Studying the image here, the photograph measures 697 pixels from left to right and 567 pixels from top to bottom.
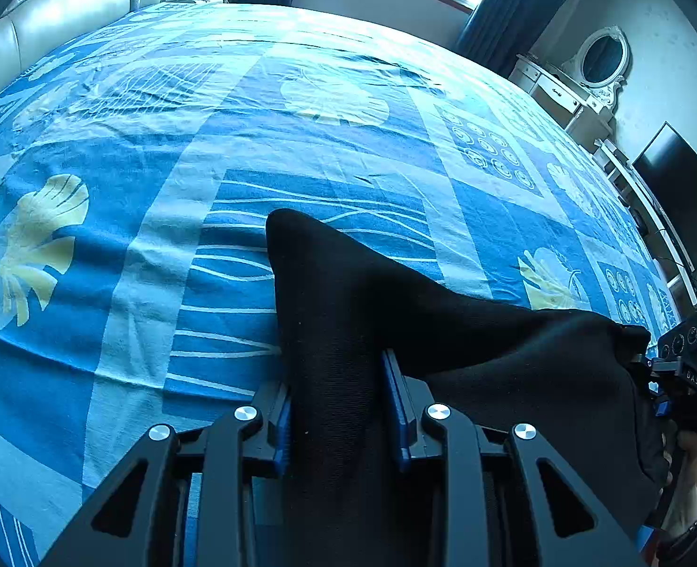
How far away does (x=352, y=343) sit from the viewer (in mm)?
112

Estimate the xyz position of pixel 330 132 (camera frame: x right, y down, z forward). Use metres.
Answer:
(-0.015, -0.130, 0.228)

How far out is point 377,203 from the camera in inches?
7.57

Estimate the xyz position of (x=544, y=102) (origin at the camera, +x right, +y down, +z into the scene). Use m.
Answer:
(1.659, -1.521, 1.664)

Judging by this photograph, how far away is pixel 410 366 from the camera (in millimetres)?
129

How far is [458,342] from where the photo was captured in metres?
0.14

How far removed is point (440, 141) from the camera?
285mm

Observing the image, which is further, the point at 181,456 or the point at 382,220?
the point at 382,220

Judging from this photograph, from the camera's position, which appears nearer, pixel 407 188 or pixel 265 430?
pixel 265 430

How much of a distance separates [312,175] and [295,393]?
0.15 m

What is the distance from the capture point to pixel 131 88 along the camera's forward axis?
0.689ft

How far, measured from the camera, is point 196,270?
0.13 metres

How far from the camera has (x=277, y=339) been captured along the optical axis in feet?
0.41

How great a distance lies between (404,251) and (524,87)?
9.644 ft

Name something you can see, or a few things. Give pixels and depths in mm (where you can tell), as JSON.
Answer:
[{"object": "dresser", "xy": [560, 94]}, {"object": "black pants", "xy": [343, 288], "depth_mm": 119}, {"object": "bed", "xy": [107, 288], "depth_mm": 110}, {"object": "dark screen", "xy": [678, 193]}]

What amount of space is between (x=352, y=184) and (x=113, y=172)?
17.9 cm

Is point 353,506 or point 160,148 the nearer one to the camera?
point 353,506

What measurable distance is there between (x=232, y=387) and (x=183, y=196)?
119mm
